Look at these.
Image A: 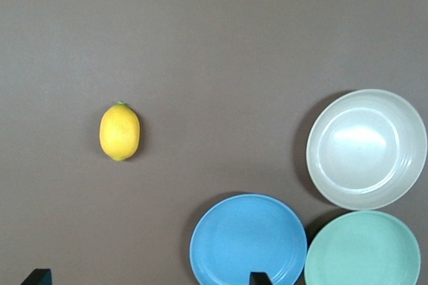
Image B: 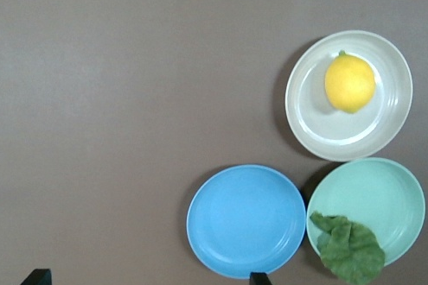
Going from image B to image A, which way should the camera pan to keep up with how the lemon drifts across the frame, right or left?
left
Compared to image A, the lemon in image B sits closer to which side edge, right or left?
right
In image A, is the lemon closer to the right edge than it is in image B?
no
